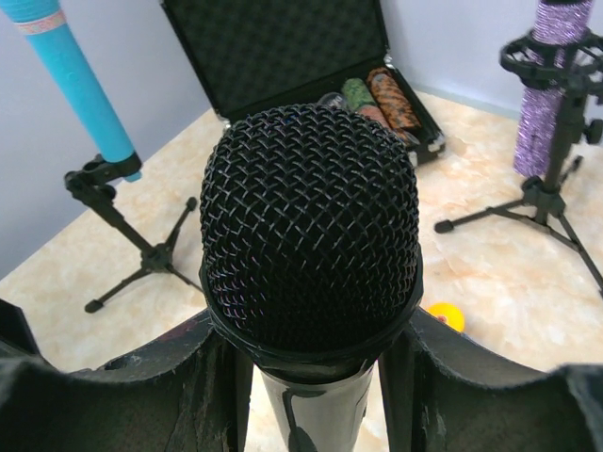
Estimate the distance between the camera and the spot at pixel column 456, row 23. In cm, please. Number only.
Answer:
55.4
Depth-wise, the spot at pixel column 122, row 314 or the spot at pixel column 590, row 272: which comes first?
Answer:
spot at pixel column 590, row 272
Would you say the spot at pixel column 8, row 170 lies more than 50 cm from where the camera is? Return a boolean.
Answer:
true
